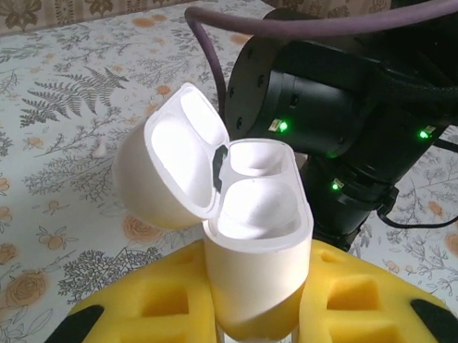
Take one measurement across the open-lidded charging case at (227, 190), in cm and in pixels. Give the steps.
Physical size ~ 3.5 cm
Edge pixels: (132, 131), (302, 238)
Apparent size = sqrt((302 - 132)**2 + (238 - 131)**2) = 201 px
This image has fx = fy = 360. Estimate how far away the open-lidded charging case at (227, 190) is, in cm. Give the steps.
Distance from the camera = focal length * physical size / apparent size = 360 * 3.5 / 201 = 6.3 cm
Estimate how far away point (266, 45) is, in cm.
17.3
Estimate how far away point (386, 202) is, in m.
0.235
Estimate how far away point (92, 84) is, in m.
0.495
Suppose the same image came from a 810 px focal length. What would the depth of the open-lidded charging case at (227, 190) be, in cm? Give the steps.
Distance from the camera = focal length * physical size / apparent size = 810 * 3.5 / 201 = 14.1 cm
